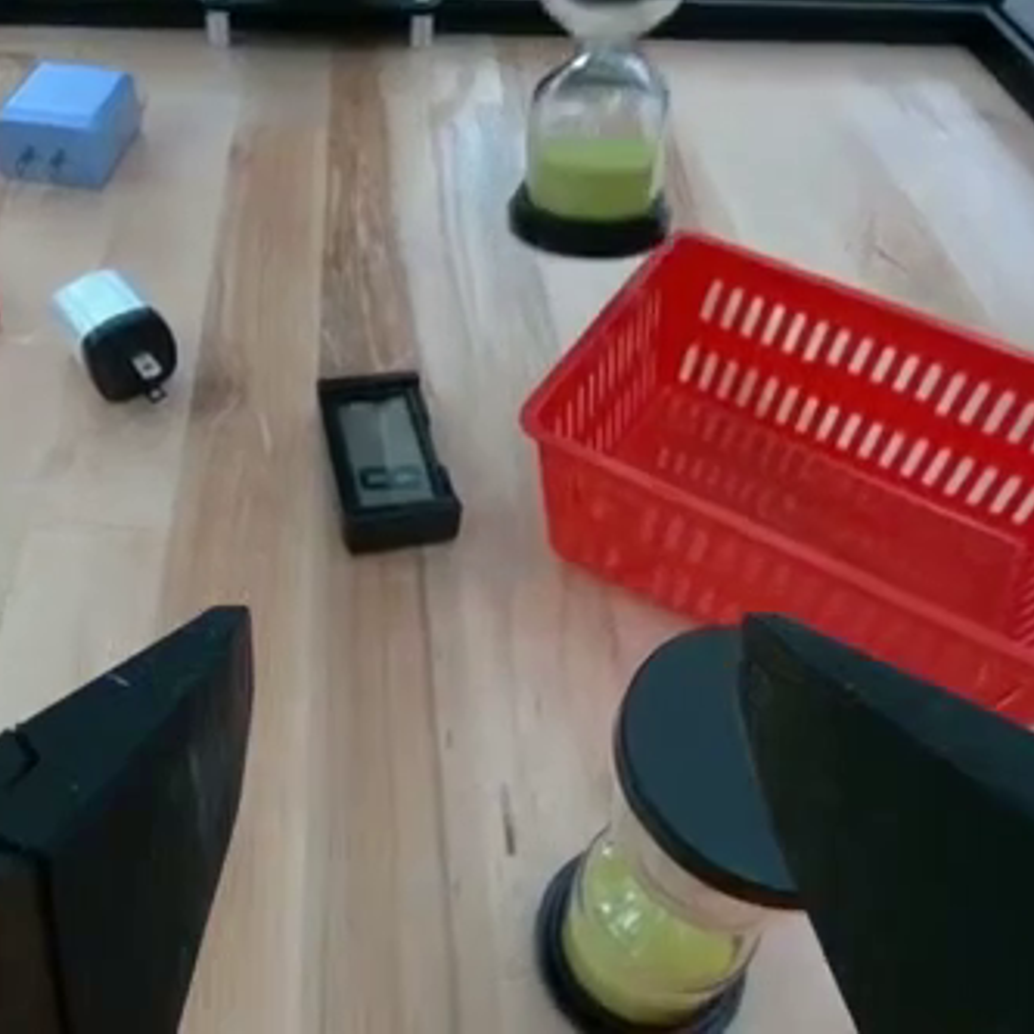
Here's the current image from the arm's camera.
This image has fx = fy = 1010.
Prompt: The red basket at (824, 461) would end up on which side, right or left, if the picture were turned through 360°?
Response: Right

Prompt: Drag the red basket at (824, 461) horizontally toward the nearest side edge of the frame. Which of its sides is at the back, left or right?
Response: Left

